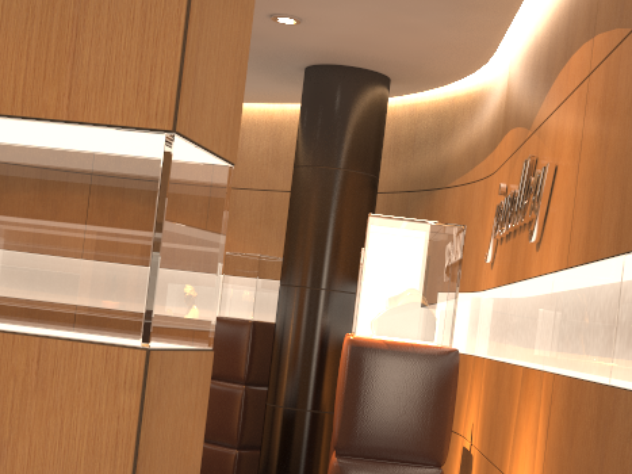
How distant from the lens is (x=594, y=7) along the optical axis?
4674 millimetres

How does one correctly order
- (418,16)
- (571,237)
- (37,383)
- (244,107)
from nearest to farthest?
(37,383) → (571,237) → (418,16) → (244,107)

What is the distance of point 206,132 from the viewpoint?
243 cm

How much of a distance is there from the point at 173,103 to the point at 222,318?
7060mm

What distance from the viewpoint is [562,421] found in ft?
13.9

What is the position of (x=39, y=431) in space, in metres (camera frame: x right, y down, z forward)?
(-0.52, 0.36, 2.26)

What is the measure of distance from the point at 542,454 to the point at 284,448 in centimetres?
383

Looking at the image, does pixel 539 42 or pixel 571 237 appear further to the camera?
pixel 539 42

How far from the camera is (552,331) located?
4.70 m

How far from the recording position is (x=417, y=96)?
9135 mm

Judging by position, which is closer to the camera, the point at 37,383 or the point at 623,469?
the point at 37,383

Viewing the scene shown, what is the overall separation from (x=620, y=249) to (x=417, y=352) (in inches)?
52.5

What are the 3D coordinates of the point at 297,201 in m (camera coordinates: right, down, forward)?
(-0.13, -0.24, 8.40)

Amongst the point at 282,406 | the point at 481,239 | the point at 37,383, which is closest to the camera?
the point at 37,383

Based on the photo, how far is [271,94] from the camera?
9.76m

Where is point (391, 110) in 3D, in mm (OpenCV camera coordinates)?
(592, -976, 9392)

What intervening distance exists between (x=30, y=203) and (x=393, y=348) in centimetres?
269

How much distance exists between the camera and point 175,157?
2.28 m

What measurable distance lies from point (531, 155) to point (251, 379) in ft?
12.9

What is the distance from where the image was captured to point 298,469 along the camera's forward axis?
26.7ft

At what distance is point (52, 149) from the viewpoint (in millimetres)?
2313

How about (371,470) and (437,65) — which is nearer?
(371,470)

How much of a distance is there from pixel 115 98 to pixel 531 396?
314 centimetres
